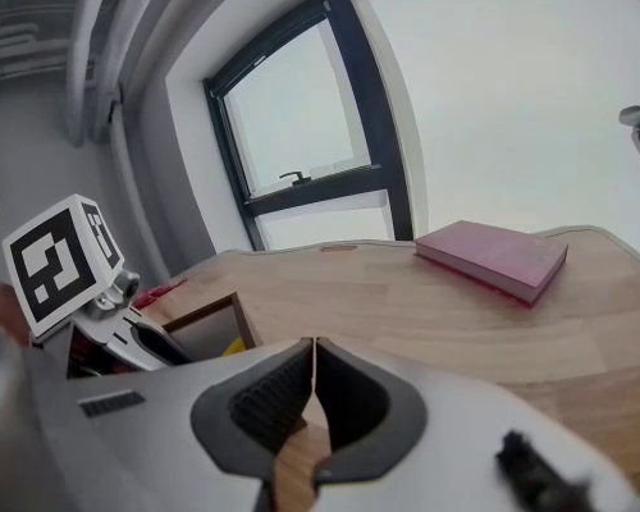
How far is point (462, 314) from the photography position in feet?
0.685

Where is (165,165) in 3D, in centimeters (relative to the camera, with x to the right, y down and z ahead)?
(-97.0, -55.6, 94.1)

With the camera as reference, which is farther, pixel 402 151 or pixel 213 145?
pixel 213 145

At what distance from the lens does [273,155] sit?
97.1cm

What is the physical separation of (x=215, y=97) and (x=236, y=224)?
0.817 m

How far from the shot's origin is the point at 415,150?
25.70 inches

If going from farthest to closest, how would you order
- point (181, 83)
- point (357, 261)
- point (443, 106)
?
point (181, 83), point (443, 106), point (357, 261)

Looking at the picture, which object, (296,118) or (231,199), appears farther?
(231,199)

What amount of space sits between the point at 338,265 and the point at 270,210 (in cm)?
78.3

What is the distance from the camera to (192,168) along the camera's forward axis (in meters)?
0.870

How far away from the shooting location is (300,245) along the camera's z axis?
3.755 feet

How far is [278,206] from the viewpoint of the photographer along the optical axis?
1.047 m

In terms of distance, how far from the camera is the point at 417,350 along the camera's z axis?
0.189 metres

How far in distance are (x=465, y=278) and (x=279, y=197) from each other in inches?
37.00

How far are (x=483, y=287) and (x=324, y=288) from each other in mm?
262

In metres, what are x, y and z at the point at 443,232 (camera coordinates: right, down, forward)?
(0.259, -0.047, 0.366)

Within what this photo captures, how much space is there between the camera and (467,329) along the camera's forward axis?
0.612ft

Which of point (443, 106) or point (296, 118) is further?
point (296, 118)

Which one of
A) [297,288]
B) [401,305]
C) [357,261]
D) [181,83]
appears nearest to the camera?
[401,305]

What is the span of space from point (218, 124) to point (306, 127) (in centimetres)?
59.7

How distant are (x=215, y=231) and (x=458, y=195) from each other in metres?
1.202

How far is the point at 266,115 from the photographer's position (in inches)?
34.25

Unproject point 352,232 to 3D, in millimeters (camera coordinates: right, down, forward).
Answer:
(161, -116, 941)
